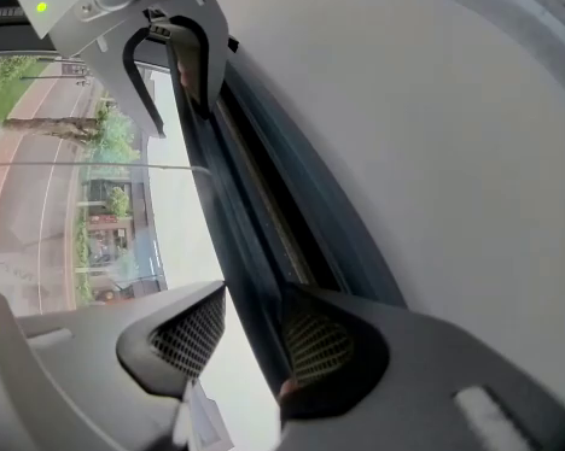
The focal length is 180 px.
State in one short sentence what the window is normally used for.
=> It lets in daylight and lets people see outside.
How far does the camera sit from the bar at x=226, y=168? (in centimeters) Answer in JSON.
=> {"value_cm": 11.5}
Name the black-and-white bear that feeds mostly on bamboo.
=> The giant panda
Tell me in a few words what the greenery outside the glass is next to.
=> Next to a road
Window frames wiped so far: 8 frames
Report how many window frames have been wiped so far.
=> 8 frames
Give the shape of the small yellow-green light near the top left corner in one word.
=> Round
Find the real distance, not the image one, between the point at x=226, y=199 and the bar at x=226, y=168. (in centimeters) Answer in JSON.
=> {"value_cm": 2.4}
Distance from camera to the point at x=368, y=104: does it exceed 40 cm? Answer in JSON.
=> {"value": false}
